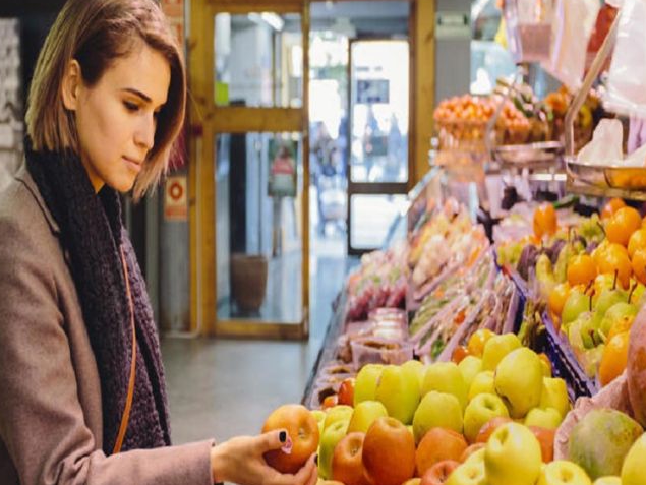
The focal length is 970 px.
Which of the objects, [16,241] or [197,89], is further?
[197,89]

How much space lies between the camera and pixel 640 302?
2313 mm

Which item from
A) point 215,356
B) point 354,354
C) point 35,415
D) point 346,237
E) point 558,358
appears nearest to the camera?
point 35,415

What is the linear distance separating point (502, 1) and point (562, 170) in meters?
0.97

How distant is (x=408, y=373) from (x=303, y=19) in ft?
21.3

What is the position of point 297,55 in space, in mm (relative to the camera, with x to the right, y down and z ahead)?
(-241, -1770, 9239)

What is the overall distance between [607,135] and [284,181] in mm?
6012

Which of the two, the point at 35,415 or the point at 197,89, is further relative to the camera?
the point at 197,89

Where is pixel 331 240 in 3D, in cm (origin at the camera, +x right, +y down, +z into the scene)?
(14, -3, 1616)

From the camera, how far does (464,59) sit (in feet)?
26.5

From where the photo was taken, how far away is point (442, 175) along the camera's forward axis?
613cm

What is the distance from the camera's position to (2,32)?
28.6ft

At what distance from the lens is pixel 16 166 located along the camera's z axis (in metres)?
8.94

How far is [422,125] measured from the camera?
26.6ft

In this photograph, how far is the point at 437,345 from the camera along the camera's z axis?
11.2 ft

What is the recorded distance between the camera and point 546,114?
492 cm

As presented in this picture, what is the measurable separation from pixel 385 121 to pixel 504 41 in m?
9.25

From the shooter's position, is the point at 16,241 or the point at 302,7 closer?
the point at 16,241

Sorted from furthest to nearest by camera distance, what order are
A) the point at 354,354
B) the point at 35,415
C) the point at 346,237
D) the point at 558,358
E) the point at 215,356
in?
the point at 346,237 > the point at 215,356 > the point at 354,354 > the point at 558,358 > the point at 35,415

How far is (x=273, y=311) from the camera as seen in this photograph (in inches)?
345

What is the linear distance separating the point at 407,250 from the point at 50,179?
3991 mm

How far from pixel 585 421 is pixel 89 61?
0.99m

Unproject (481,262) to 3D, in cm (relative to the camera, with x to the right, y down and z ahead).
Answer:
(62, 8, 380)
